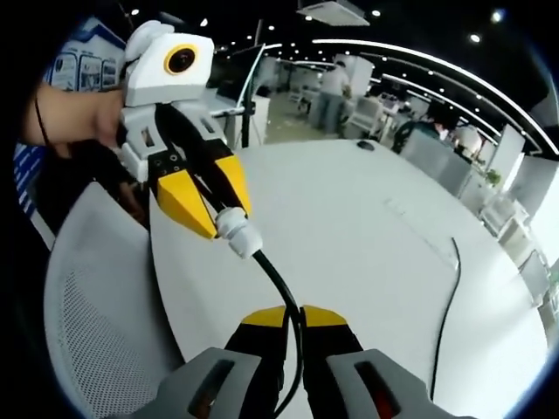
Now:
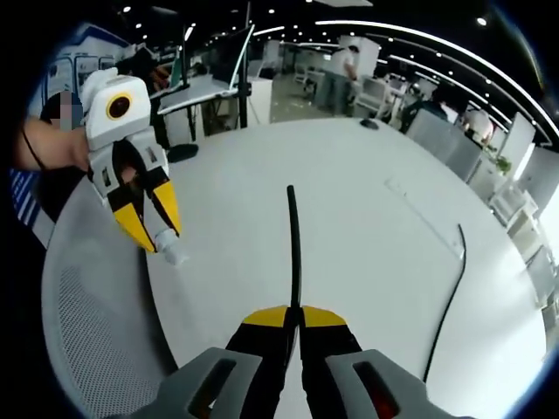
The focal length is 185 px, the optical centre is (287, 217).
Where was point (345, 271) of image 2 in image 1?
[353, 283]
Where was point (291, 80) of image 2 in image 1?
[285, 99]
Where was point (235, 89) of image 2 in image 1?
[242, 107]
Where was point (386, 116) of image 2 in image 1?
[378, 135]
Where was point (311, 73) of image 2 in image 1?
[306, 92]
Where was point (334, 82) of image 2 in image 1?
[328, 101]
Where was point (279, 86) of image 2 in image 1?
[273, 105]
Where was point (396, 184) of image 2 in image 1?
[393, 203]
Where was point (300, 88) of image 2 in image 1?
[295, 107]
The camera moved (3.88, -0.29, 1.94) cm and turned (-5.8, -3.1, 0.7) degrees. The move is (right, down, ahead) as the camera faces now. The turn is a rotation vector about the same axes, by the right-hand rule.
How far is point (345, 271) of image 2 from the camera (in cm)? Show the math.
In image 1: (353, 283)
Lens distortion: too large to triangulate
Depth ≈ 27.4 cm
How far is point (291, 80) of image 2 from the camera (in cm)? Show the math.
In image 1: (285, 99)
Lens distortion: too large to triangulate
Depth ≈ 398.8 cm
